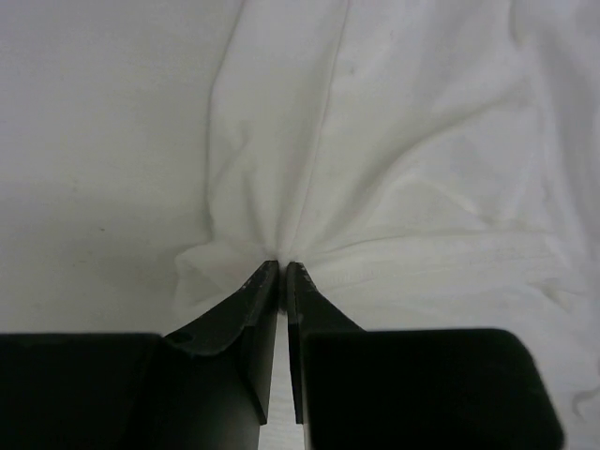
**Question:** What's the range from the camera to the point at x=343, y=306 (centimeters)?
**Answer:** In this image, the depth of the point at x=343, y=306 is roughly 18.8 centimeters.

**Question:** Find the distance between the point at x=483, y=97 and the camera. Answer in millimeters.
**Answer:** The estimated depth of the point at x=483, y=97 from the camera is 194 millimeters.

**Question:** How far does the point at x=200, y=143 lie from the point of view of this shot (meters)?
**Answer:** The point at x=200, y=143 lies at roughly 0.183 meters from the camera.

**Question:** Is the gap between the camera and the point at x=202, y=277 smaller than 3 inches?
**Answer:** no

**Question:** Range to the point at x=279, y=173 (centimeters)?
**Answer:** From where the picture was taken, the point at x=279, y=173 is about 18.3 centimeters away.

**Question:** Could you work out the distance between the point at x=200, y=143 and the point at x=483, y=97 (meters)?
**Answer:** Measured point to point, the point at x=200, y=143 and the point at x=483, y=97 are 0.152 meters apart.

